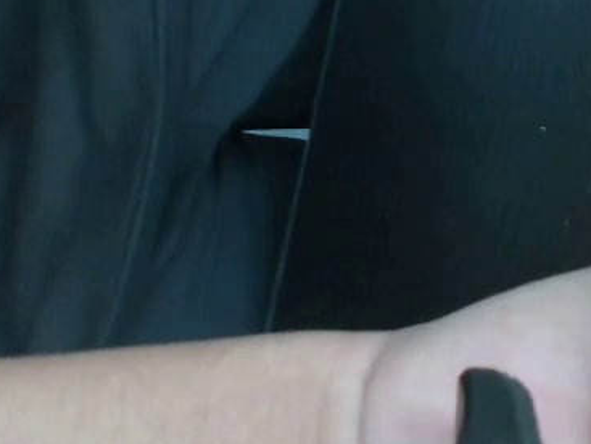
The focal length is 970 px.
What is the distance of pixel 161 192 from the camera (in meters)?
0.411

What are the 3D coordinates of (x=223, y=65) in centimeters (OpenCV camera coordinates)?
(-3.0, -6.5, 40.9)

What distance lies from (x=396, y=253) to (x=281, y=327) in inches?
2.58

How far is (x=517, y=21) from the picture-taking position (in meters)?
0.330

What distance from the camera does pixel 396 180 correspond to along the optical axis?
365 millimetres

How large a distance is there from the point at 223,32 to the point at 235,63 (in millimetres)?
14

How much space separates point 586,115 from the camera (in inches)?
12.33

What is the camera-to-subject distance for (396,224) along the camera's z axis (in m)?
0.365

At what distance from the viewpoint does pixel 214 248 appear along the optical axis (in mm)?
426

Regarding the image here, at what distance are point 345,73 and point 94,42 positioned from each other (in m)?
0.095

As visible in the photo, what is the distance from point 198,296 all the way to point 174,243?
2.5cm

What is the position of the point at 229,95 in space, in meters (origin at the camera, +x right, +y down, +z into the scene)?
(-0.028, -0.053, 0.416)

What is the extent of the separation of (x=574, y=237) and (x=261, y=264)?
0.506 ft

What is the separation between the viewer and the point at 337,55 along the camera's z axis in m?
0.386

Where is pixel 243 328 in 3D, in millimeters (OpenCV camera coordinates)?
(-23, 47, 428)

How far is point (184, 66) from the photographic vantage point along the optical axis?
1.312 feet

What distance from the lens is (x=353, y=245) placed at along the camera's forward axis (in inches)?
14.86

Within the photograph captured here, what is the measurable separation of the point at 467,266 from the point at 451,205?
0.075 ft
